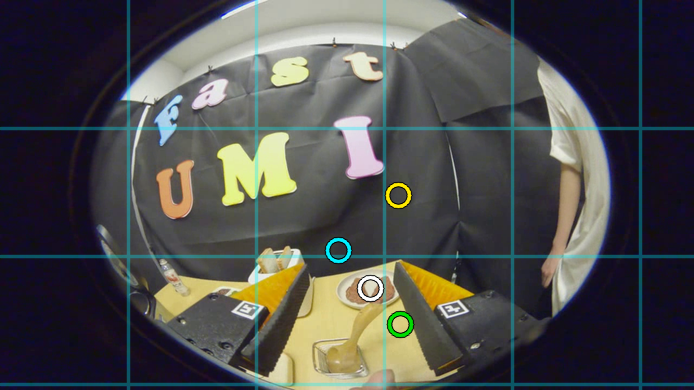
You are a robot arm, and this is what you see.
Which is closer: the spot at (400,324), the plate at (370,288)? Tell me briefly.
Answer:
It's the spot at (400,324).
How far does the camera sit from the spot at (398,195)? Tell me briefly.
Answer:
I'd estimate 72 cm.
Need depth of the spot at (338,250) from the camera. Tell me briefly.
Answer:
The spot at (338,250) sits about 69 cm away.
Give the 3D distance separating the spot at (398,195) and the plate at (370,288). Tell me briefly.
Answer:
About 45 cm.
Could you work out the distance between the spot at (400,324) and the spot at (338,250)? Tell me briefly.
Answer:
That's roughly 45 cm.
